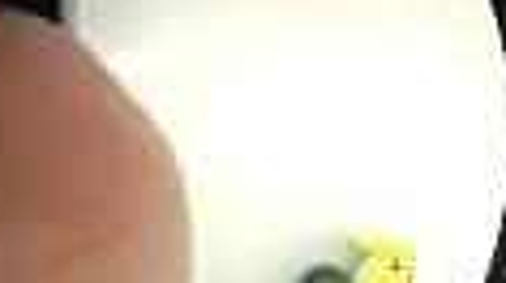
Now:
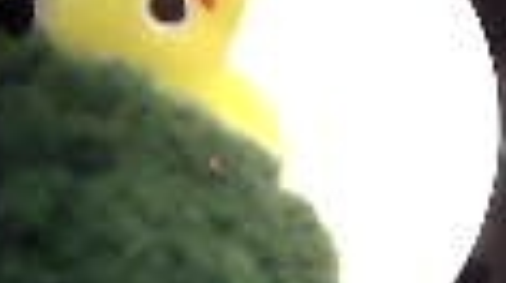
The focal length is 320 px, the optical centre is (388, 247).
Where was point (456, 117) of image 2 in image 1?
[453, 144]
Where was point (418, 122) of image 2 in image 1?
[395, 160]
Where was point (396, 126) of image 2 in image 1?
[360, 172]
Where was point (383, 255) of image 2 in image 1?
out of view
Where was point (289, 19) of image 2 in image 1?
[179, 10]
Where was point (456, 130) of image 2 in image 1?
[452, 164]
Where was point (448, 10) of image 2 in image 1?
out of view
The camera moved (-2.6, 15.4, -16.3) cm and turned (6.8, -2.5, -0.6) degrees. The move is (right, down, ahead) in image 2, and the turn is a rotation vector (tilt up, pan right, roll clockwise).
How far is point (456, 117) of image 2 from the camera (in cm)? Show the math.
Match in image 1: (453, 144)
Lens distortion: too large to triangulate
Depth by eye ≈ 54.8 cm
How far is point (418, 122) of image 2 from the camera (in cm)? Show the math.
Match in image 1: (395, 160)
Lens distortion: too large to triangulate
Depth by eye ≈ 50.9 cm
